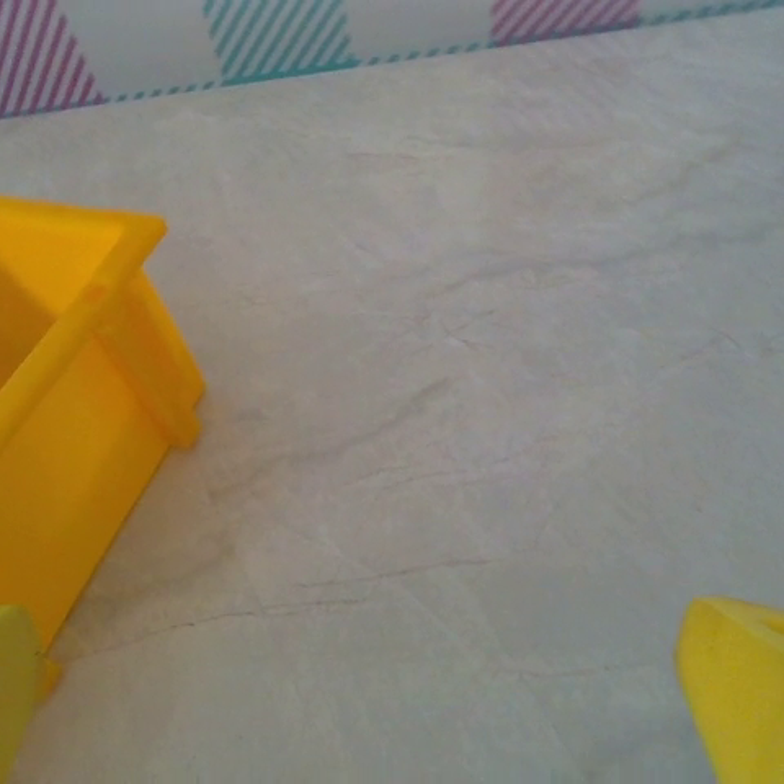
Specify the displacement of the fingertips to the yellow container at 17,384, resolved along the gripper's left-right, up-down and forward-back axes. (in millimeters)
85 mm left, then 3 mm up, then 77 mm forward
